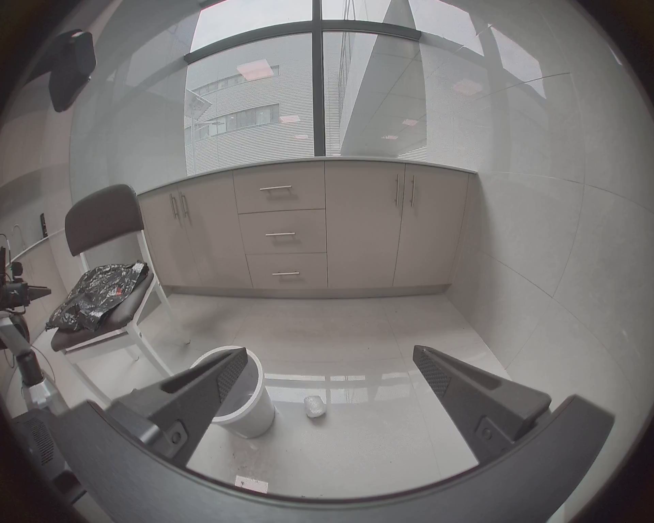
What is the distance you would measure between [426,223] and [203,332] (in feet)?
4.359

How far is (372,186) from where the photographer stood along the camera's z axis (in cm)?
76.0

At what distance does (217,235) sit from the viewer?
34.32 inches

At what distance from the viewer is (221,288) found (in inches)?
42.39

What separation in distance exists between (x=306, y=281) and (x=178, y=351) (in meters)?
0.792

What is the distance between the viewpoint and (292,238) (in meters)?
0.875

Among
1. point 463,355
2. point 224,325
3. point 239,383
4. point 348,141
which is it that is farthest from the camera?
point 348,141

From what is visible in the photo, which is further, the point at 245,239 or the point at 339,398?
the point at 245,239

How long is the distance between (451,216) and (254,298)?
4.181ft

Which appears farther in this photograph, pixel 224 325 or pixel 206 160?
pixel 206 160

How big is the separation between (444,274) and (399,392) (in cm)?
72.4

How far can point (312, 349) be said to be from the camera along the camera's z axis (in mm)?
747

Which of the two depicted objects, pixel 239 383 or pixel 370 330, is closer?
pixel 239 383

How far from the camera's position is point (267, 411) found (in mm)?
413

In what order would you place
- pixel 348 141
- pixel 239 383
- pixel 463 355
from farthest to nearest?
pixel 348 141
pixel 463 355
pixel 239 383

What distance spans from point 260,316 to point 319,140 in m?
1.172

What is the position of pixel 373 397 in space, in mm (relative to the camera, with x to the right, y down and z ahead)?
(167, 492, 528)

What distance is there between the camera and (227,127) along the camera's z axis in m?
1.130

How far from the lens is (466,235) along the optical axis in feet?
2.707

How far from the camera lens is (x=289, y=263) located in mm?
936

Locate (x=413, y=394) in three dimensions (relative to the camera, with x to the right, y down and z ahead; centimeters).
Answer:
(31.9, 49.2, 51.7)

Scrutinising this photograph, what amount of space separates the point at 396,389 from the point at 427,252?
69.2cm

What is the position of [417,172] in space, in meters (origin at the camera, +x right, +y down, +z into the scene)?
(0.424, -0.416, 0.720)
